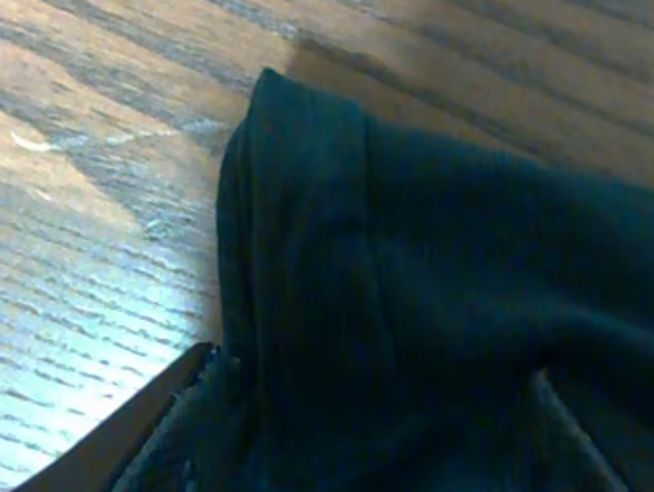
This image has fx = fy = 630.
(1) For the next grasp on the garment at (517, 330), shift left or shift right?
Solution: right
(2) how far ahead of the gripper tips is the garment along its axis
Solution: 1.8cm
